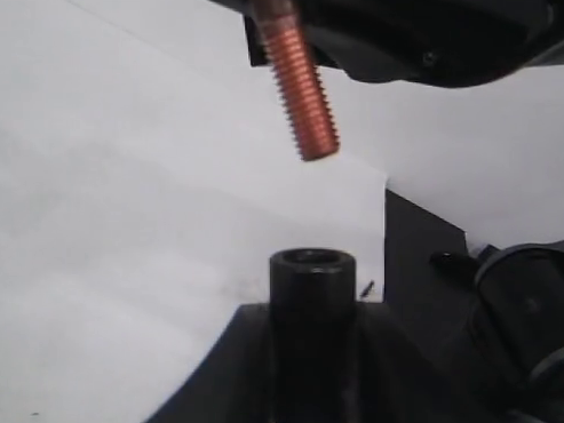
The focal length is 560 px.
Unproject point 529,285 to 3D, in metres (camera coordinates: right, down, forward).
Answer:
(0.178, 0.053, 0.405)

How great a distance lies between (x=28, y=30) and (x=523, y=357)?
1.801 feet

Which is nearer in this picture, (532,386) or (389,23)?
(389,23)

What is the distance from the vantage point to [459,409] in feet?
0.253

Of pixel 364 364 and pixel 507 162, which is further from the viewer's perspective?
pixel 507 162

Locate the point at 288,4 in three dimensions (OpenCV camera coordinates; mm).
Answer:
(1, -42, 114)

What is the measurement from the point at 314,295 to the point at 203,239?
0.380m

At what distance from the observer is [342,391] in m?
0.107

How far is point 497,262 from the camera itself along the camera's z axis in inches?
16.67

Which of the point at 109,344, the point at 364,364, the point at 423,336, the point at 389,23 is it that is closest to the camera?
the point at 364,364

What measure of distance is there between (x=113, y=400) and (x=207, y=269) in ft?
0.439

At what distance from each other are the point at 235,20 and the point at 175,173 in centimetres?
20.5

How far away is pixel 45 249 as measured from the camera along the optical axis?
0.399 meters

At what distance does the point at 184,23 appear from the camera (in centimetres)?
63.2

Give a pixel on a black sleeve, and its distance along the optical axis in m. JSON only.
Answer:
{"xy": [309, 348], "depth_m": 0.105}

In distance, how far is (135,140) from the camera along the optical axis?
0.534 m

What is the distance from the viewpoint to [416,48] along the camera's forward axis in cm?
13.0

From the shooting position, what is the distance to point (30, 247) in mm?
395
